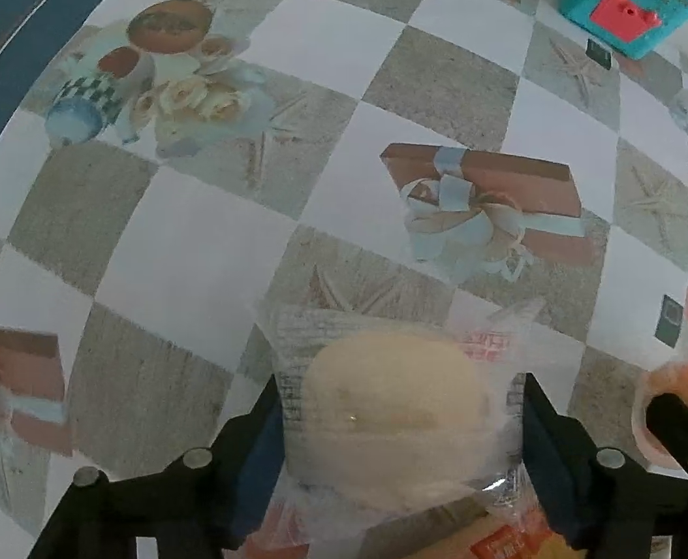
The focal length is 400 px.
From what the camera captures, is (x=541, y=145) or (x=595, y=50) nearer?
(x=541, y=145)

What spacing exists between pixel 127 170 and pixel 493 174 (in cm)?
16.1

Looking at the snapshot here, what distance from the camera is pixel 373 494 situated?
9.8 centimetres

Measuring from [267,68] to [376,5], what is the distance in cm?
7.3

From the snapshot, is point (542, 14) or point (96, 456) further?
point (542, 14)

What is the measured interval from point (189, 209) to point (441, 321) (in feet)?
0.36

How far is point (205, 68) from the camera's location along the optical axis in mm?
164

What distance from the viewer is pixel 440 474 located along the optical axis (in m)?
0.09

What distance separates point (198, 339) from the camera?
14.2 cm

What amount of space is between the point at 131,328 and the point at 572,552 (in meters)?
0.19

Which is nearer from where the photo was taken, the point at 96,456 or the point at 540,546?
the point at 540,546

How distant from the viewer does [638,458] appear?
0.14 m

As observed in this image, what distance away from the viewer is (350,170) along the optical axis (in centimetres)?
15.9

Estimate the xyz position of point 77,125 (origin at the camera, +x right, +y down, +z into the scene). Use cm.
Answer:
(-13.3, -7.3, 15.4)

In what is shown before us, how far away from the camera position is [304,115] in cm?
16.3

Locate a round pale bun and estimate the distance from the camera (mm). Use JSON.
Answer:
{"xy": [399, 407], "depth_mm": 99}

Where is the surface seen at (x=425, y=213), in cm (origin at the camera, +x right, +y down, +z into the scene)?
(3.3, -2.7, 15.8)

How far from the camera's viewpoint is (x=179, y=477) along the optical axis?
0.233 feet
